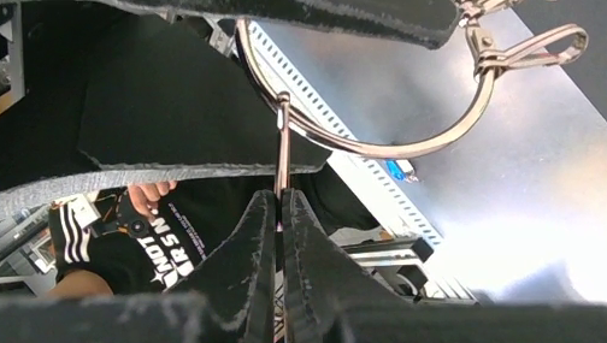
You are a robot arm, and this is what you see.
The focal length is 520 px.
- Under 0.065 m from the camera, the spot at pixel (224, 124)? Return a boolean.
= False
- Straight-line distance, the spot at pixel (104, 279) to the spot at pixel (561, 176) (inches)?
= 31.4
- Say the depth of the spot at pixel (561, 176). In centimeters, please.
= 47.8
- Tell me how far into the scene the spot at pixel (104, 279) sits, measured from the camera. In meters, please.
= 0.963
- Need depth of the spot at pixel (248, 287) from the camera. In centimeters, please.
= 7.8
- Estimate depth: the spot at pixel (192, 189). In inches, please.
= 39.8
